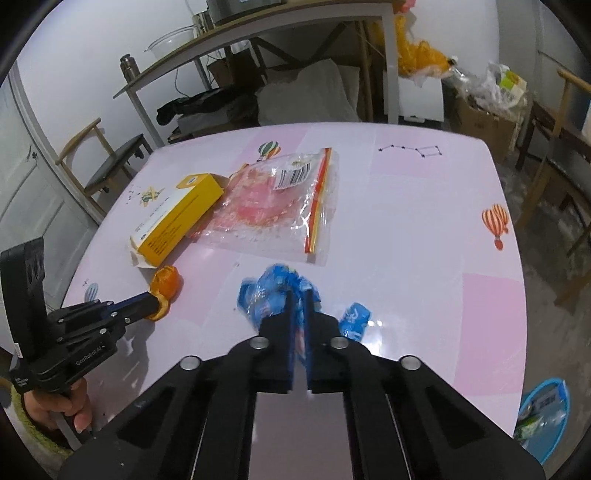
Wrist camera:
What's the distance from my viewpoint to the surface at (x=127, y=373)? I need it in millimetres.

143 millimetres

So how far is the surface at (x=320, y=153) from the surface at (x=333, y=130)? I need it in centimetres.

10.8 centimetres

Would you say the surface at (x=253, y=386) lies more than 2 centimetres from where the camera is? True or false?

true

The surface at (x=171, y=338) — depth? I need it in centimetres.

16.2 centimetres

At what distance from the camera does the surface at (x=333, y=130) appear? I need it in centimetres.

29.6 centimetres

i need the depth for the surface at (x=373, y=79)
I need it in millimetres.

1006 millimetres

